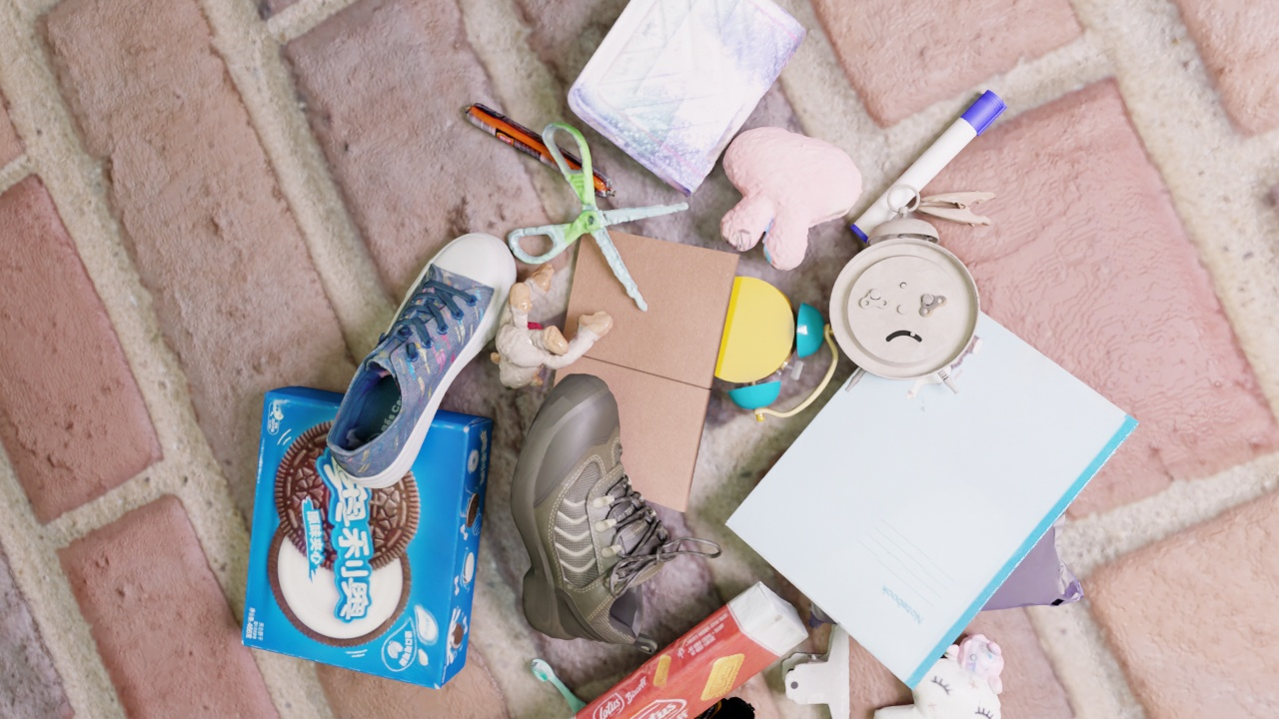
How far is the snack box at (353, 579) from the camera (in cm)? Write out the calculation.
Edge pixels: (446, 411), (412, 684)
Real size across the line of sight ≈ 24.5 cm
Size in the image = √((446 − 412)² + (684 − 411)²) = 275 px
Focal length ≈ 920 px
Depth = focal length × real size / size in the image = 920 × 24.5 / 275 = 82.0 cm
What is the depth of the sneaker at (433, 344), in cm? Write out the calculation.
Edge pixels: (496, 237), (348, 476)
Real size across the line of sight ≈ 22.9 cm
Size in the image = √((496 − 348)² + (476 − 237)²) = 281 px
Depth = focal length × real size / size in the image = 920 × 22.9 / 281 = 75.0 cm
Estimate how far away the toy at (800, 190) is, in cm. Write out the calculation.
Edge pixels: (782, 128), (782, 270)
Real size across the line of sight ≈ 11.0 cm
Size in the image = 270 − 128 = 142 px
Depth = focal length × real size / size in the image = 920 × 11.0 / 142 = 71.3 cm
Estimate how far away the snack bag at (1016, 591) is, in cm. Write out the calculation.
Edge pixels: (808, 623), (1056, 536)
Real size across the line of sight ≈ 20.3 cm
Size in the image = √((1056 − 808)² + (623 − 536)²) = 263 px
Depth = focal length × real size / size in the image = 920 × 20.3 / 263 = 71.0 cm
